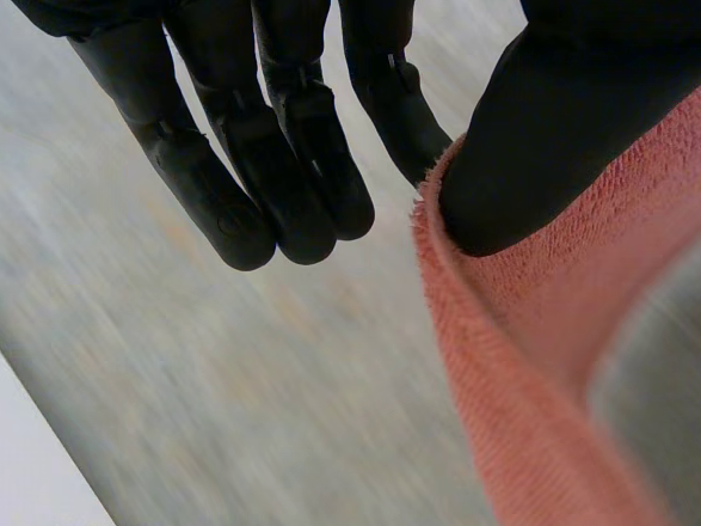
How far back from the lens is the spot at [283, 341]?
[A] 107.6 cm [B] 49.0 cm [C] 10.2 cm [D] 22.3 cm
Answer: B
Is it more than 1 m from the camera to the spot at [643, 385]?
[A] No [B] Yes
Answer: A
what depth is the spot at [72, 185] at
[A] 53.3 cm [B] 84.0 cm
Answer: A
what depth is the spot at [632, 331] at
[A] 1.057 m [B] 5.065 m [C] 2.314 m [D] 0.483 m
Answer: D
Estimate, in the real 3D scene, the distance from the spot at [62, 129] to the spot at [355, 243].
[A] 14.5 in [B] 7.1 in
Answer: A
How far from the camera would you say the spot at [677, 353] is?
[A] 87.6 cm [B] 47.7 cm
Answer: B
